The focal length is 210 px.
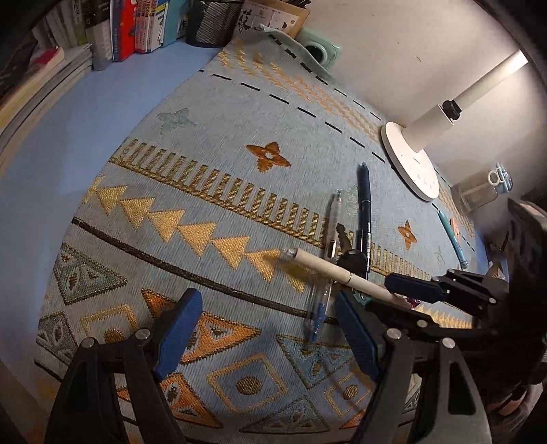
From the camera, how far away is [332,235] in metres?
0.185

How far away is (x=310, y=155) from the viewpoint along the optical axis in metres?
0.207

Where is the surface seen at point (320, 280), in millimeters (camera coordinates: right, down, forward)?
(44, 37, 167)

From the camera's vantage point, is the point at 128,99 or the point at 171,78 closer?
the point at 128,99

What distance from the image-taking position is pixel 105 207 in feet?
0.408

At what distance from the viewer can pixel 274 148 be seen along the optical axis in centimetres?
19.4

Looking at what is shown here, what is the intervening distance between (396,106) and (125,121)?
43.6 cm

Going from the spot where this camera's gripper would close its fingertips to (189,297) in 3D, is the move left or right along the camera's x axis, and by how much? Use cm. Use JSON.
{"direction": "left", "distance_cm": 4.0}

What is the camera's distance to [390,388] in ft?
0.142

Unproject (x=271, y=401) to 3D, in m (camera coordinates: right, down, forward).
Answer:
(0.003, 0.127, 0.124)

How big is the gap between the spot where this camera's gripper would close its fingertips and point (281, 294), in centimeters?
2.7

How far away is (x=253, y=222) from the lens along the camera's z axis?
16.3 cm

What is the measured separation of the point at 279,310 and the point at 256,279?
2.9 centimetres

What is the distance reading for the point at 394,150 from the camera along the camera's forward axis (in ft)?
0.837

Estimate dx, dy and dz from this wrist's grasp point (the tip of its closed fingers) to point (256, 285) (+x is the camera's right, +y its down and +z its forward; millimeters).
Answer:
(-8, 1, 19)

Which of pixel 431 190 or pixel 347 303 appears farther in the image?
pixel 431 190

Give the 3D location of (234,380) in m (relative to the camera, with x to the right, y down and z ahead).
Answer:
(-0.024, 0.103, 0.122)

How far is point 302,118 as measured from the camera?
225mm

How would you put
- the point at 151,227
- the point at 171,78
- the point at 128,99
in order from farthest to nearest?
the point at 171,78 > the point at 128,99 > the point at 151,227

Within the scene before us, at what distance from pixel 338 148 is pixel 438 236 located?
23.1 centimetres

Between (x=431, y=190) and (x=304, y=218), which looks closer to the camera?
(x=304, y=218)

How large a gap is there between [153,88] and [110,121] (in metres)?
0.067

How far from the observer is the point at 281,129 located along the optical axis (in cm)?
20.6

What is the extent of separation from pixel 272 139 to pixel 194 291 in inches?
6.39

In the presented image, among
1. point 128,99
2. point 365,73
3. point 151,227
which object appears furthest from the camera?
point 365,73

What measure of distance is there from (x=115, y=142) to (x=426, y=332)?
0.917 feet

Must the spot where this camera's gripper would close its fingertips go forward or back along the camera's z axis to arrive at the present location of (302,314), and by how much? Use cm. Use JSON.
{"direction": "forward", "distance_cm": 2.4}
